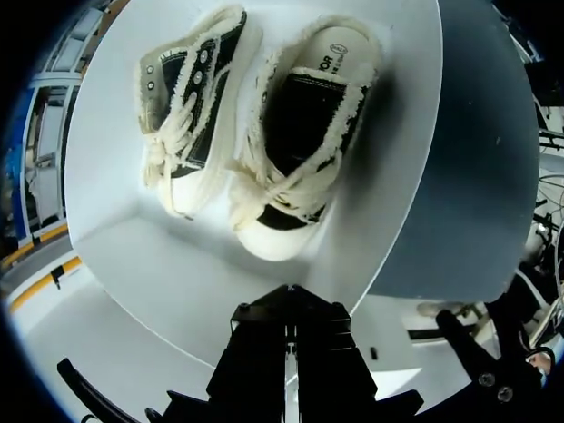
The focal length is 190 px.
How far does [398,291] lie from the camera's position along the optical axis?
21.0cm

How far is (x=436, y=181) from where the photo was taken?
0.17m

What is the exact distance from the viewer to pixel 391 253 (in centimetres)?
19.9

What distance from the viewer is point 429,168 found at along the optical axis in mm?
169

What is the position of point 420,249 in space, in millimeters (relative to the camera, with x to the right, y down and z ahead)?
(172, 46, 192)

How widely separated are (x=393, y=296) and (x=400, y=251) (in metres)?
0.07

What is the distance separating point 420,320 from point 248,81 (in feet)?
5.34

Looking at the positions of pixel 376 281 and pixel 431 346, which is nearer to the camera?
pixel 376 281

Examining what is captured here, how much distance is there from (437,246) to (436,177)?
0.09m

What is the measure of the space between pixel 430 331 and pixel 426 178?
1.62m

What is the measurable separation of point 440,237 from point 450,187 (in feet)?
0.22

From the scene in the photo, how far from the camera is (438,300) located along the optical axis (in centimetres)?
20.5

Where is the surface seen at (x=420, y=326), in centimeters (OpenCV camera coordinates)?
(105.4, 86.9, 97.7)

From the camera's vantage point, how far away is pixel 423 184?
0.572 feet

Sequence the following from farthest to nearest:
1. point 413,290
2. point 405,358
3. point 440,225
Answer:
point 405,358
point 413,290
point 440,225

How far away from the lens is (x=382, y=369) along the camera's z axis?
0.39m

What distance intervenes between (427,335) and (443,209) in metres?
1.52

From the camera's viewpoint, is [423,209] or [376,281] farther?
[376,281]

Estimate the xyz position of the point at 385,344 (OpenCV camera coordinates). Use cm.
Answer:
(36.0, 46.5, 48.0)

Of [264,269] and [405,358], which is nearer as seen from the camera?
[264,269]

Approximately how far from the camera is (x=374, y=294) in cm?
21.7

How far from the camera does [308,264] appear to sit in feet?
0.73

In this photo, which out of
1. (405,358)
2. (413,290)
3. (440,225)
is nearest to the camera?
(440,225)
